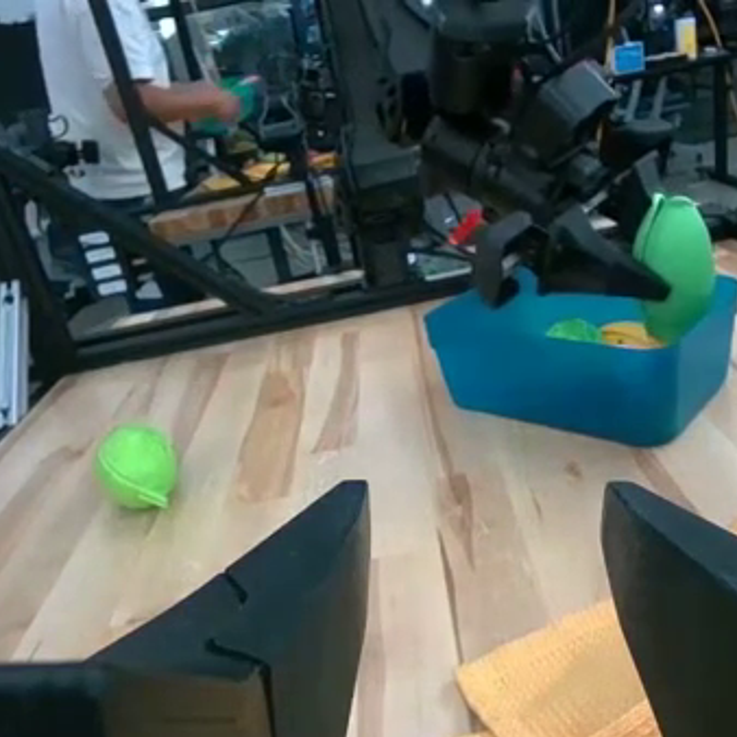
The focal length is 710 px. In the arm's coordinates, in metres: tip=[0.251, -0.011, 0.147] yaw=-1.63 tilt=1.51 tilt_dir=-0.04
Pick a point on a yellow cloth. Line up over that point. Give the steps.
Yellow cloth: pixel (554, 694)
Spot straight below the gripper: below the image
Offset right in the image ≈ 0.006 m
Offset up in the image ≈ 0.107 m
Image right, in the arm's axes = (cos(yaw), sin(yaw)) = (cos(-1.63), sin(-1.63)) = (-0.059, -0.998)
Image up, in the arm's axes = (-sin(yaw), cos(yaw)) = (0.998, -0.059)
Move = offset right · image right + offset up · image up = 0.006 · (-0.059, -0.998) + 0.107 · (0.998, -0.059) = (0.106, -0.012) m
Goal = tip + move = (0.251, -0.011) + (0.106, -0.012) = (0.357, -0.023) m
Length of the move = √(0.106² + (-0.012)²) = 0.107 m
Lined up already (within 0.02 m)? 0.107 ≥ 0.02, so no
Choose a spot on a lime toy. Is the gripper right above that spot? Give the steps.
Lime toy: pixel (138, 465)
Spot straight below the gripper: below the image
Offset right in the image ≈ -0.231 m
Offset up in the image ≈ 0.305 m
Image right, in the arm's axes = (cos(yaw), sin(yaw)) = (cos(-1.63), sin(-1.63)) = (-0.059, -0.998)
Image up, in the arm's axes = (-sin(yaw), cos(yaw)) = (0.998, -0.059)
Move = offset right · image right + offset up · image up = -0.231 · (-0.059, -0.998) + 0.305 · (0.998, -0.059) = (0.318, 0.213) m
Goal = tip + move = (0.251, -0.011) + (0.318, 0.213) = (0.569, 0.202) m
Length of the move = √(0.318² + 0.213²) = 0.383 m
Lined up (within 0.02 m)? 0.383 ≥ 0.02, so no
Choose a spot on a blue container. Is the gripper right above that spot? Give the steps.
Blue container: pixel (602, 391)
Spot straight below the gripper: below the image
Offset right in the image ≈ 0.065 m
Offset up in the image ≈ 0.291 m
Image right, in the arm's axes = (cos(yaw), sin(yaw)) = (cos(-1.63), sin(-1.63)) = (-0.059, -0.998)
Image up, in the arm's axes = (-sin(yaw), cos(yaw)) = (0.998, -0.059)
Move = offset right · image right + offset up · image up = 0.065 · (-0.059, -0.998) + 0.291 · (0.998, -0.059) = (0.287, -0.082) m
Goal = tip + move = (0.251, -0.011) + (0.287, -0.082) = (0.538, -0.093) m
Length of the move = √(0.287² + (-0.082)²) = 0.298 m
Lined up (within 0.02 m)? 0.298 ≥ 0.02, so no
